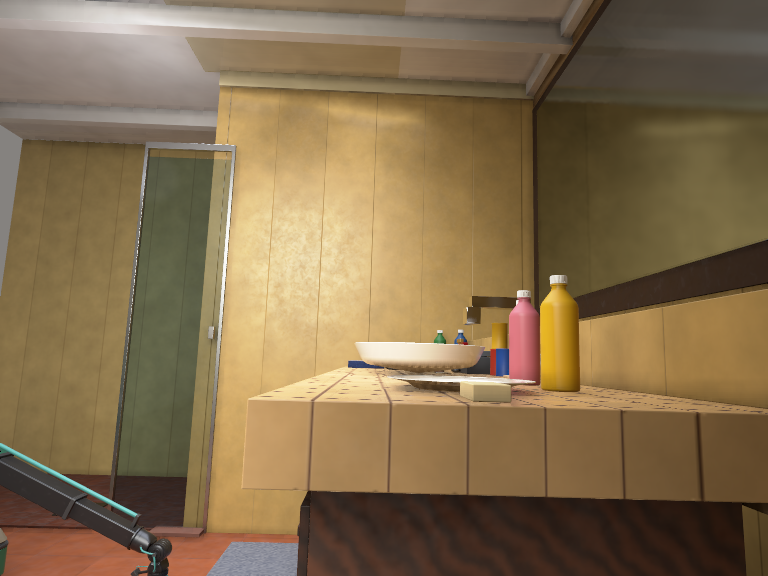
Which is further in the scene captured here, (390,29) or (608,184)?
(390,29)

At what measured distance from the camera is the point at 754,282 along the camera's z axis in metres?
1.233

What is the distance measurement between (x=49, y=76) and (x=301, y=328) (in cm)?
233.9

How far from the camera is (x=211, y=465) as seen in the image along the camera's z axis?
2.757 meters

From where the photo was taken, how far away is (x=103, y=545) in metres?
2.489

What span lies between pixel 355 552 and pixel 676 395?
1.992 ft

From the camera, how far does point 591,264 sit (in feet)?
7.045

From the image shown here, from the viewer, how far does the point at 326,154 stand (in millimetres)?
3032

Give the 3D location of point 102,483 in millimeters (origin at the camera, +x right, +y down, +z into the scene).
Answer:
(-2022, 1404, 3573)

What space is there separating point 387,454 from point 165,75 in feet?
10.861

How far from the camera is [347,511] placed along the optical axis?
633 millimetres

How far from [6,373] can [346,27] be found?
12.121ft

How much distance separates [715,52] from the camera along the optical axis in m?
1.398

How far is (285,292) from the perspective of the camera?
114.48 inches

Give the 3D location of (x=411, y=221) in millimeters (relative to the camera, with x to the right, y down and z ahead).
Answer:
(165, -399, 2988)

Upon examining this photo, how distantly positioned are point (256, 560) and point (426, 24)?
2728 millimetres

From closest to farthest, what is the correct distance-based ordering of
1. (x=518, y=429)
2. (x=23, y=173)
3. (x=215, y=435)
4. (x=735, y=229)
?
(x=518, y=429) < (x=735, y=229) < (x=215, y=435) < (x=23, y=173)

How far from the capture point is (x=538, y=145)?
2914 millimetres

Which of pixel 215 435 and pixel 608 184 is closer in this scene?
pixel 608 184

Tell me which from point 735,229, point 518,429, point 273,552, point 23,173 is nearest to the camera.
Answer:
point 518,429

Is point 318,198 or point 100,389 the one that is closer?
point 318,198

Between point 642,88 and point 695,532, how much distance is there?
5.325 ft

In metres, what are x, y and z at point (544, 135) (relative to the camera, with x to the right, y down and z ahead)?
(0.908, -0.863, 2.815)
